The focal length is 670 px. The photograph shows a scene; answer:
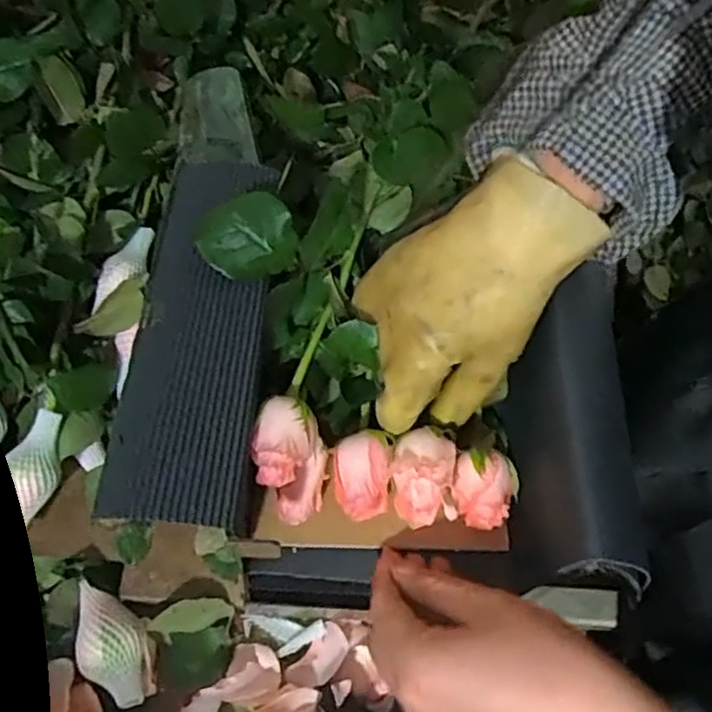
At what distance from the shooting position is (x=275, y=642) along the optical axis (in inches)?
16.92

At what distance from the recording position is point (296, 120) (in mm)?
491

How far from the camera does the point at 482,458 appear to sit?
35.3 cm

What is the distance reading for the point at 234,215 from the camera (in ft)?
1.11

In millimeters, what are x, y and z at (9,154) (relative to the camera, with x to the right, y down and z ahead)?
(-252, -147, 488)

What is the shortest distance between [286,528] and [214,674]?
0.421ft

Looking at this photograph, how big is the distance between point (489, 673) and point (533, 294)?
172 mm

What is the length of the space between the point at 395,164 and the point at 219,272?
14.1 cm

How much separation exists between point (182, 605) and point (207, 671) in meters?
0.05

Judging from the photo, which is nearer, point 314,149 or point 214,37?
point 314,149

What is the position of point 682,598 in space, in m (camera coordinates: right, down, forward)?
(0.166, 0.124, 0.342)

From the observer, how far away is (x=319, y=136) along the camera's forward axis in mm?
502

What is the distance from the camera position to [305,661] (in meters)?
0.42

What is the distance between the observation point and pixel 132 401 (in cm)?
31.8

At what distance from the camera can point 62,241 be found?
446 millimetres

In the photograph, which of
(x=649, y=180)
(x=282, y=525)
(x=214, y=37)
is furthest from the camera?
(x=214, y=37)

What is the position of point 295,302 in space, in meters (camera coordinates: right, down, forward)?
(-0.034, -0.030, 0.383)

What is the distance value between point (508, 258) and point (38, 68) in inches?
16.49

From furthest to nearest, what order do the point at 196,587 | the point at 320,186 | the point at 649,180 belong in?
the point at 320,186
the point at 196,587
the point at 649,180

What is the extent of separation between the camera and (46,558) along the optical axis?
43.6 cm

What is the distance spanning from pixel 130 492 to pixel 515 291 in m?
0.20

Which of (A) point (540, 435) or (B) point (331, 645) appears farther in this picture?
(B) point (331, 645)

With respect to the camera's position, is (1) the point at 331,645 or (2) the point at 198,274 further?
(1) the point at 331,645
